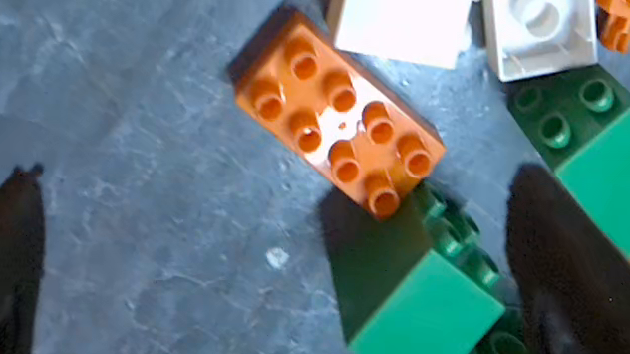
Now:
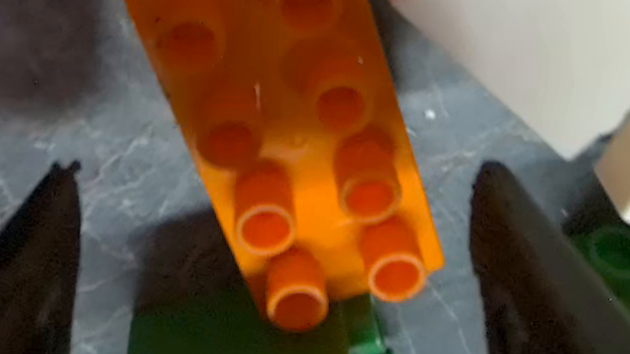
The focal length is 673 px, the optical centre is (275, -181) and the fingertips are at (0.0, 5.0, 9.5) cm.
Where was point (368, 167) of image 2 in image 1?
[375, 117]
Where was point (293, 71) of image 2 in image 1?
[319, 96]
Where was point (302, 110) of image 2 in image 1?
[333, 110]
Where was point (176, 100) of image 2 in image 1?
[281, 135]
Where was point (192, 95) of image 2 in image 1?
[286, 129]
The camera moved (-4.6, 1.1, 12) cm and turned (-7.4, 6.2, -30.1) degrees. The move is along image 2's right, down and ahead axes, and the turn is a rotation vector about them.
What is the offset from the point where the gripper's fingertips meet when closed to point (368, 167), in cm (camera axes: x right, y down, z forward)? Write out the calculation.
In image 1: (375, 117)
Lens distortion: small, but non-square pixels can throw off triangulation
Depth ≈ 9.9 cm
Right of the camera ≈ 1.4 cm
Down from the camera ≈ 4.8 cm
Offset = (right, down, depth) − fingertips = (1.4, 4.8, 9.9) − (0.0, 5.0, 9.5) = (1.4, -0.2, 0.4) cm
Between the fingers? yes
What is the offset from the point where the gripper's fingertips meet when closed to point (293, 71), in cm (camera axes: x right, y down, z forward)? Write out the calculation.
In image 1: (319, 96)
Lens distortion: small, but non-square pixels can throw off triangulation
Depth ≈ 9.5 cm
Right of the camera ≈ 0.3 cm
Down from the camera ≈ 3.3 cm
Offset = (right, down, depth) − fingertips = (0.3, 3.3, 9.5) − (0.0, 5.0, 9.5) = (0.3, -1.7, 0.0) cm
Between the fingers? maybe
